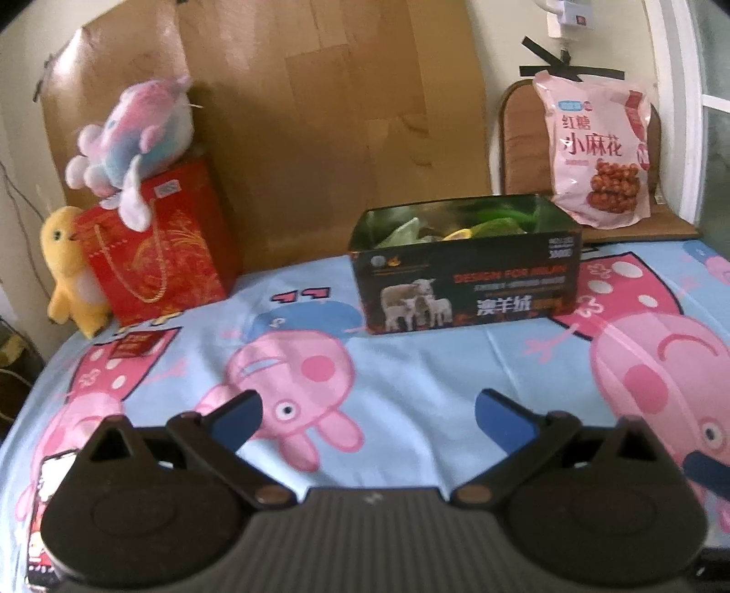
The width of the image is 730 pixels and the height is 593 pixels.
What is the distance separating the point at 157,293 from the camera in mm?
407

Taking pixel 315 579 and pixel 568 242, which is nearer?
pixel 315 579

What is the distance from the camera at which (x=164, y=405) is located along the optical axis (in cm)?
27.0

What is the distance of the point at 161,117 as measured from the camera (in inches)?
11.47

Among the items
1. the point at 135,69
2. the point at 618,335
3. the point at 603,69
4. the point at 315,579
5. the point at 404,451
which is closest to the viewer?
the point at 315,579

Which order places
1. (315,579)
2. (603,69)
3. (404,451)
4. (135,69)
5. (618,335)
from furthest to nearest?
(603,69) > (135,69) > (618,335) > (404,451) > (315,579)

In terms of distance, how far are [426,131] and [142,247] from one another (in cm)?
41.7

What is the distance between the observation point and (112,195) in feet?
1.10

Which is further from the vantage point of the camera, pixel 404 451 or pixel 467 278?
pixel 467 278

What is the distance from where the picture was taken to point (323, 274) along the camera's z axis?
43.4 cm

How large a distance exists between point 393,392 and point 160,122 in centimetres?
38.7

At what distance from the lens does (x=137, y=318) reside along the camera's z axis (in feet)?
1.38

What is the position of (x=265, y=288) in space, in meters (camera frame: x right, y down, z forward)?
(-0.143, -0.034, 0.435)

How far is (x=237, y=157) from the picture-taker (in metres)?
0.43

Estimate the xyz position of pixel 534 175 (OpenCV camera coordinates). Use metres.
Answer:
(0.248, -0.214, 0.453)

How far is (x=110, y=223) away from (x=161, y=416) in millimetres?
275

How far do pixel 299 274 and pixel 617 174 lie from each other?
47.0cm

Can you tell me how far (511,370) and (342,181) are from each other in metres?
0.36

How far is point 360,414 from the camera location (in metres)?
0.23

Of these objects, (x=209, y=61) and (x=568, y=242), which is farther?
(x=209, y=61)

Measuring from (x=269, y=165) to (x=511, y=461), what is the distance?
18.95 inches

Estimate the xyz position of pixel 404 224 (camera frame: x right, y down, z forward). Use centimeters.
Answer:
(3.4, -9.9, 36.9)

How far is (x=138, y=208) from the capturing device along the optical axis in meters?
0.30
